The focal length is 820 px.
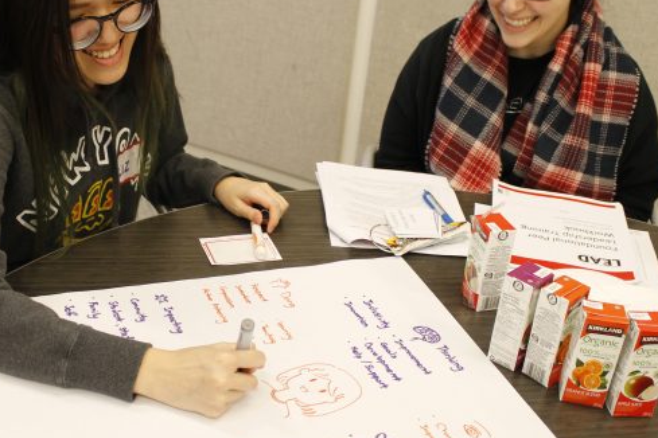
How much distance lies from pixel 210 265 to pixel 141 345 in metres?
0.26

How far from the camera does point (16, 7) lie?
105 centimetres

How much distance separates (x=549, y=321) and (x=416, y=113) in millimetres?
981

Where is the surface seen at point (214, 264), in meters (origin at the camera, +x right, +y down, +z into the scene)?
(-0.16, 0.06, 1.13)

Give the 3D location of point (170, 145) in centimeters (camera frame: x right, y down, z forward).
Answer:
(-29, -14, 149)

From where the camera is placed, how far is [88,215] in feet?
4.24

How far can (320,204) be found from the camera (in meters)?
1.34

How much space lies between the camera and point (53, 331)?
0.87m

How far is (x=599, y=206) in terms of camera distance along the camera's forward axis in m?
1.39

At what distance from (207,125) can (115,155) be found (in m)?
1.76

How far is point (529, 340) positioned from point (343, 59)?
1.89 m

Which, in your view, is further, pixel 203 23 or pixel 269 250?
pixel 203 23

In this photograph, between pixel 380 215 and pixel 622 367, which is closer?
pixel 622 367

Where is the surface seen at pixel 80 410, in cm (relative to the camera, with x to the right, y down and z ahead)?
(-26, 20, 83)

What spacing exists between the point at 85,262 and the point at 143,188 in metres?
0.38

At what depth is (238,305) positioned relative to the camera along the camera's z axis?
1034 mm

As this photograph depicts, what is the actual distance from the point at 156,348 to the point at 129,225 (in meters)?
0.36

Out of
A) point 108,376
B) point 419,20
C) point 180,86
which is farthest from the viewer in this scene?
point 180,86

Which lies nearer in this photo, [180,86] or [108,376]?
[108,376]

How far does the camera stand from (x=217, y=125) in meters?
3.02

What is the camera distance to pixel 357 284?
44.0 inches

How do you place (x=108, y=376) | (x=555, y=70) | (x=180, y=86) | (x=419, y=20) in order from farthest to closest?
(x=180, y=86) > (x=419, y=20) > (x=555, y=70) > (x=108, y=376)

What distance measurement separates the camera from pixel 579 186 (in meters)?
1.69
